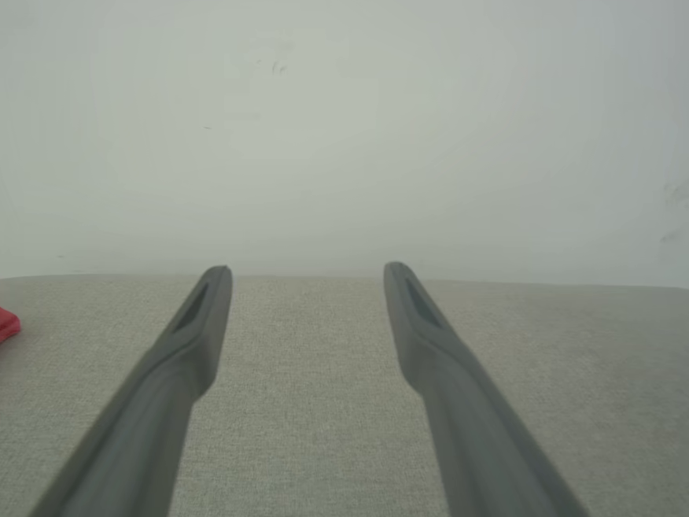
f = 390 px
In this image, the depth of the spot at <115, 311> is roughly 39.3 centimetres.
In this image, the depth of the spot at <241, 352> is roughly 34.8 centimetres.
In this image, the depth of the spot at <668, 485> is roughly 26.8 centimetres.
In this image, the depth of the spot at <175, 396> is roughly 7.2 centimetres.
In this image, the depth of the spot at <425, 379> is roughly 7.9 centimetres.
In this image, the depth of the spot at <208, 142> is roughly 58.0 centimetres.
